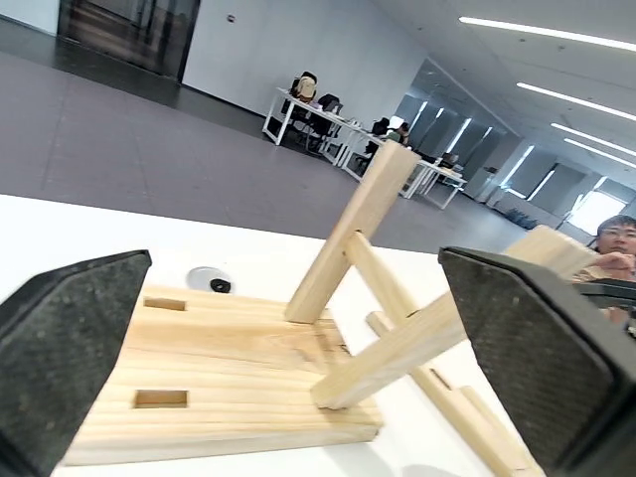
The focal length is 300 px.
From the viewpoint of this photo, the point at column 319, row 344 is 12.7 inches away.
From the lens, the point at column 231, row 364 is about 10.0 inches away.
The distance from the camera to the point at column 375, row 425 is 10.7 inches.
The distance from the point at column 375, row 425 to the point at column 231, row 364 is 5.5 inches.
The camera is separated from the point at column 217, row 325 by 11.0 inches.
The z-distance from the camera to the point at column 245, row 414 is 8.8 inches.
